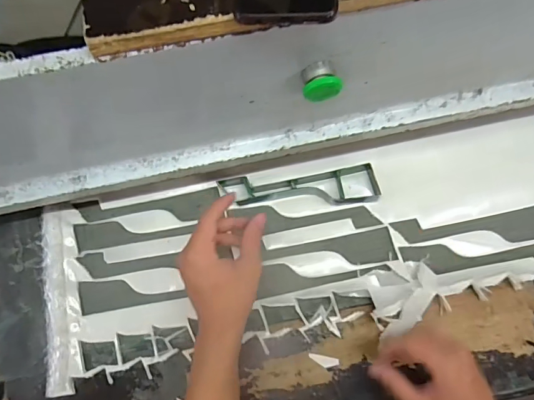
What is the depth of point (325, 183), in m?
0.566
